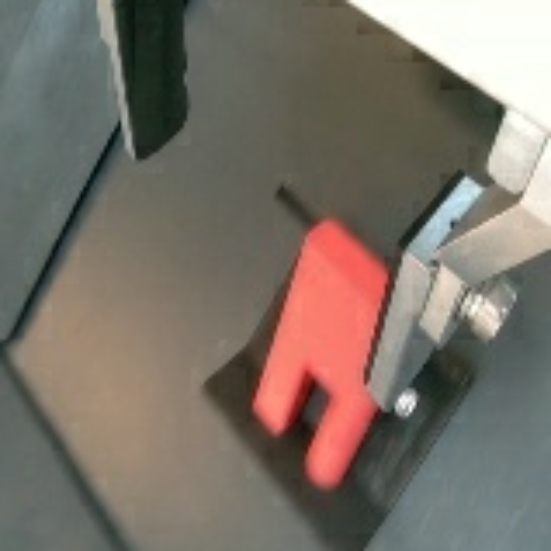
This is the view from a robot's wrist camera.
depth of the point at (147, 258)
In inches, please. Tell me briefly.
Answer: About 15.9 in from the camera.
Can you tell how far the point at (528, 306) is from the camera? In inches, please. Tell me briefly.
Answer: Looks like 12.3 in.
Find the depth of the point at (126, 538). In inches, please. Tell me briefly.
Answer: Somewhere near 15.0 in.
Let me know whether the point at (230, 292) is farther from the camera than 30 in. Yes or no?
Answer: No.
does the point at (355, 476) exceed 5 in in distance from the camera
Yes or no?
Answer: Yes.
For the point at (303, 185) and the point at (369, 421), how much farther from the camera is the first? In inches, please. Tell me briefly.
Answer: It's 3.3 in farther away.
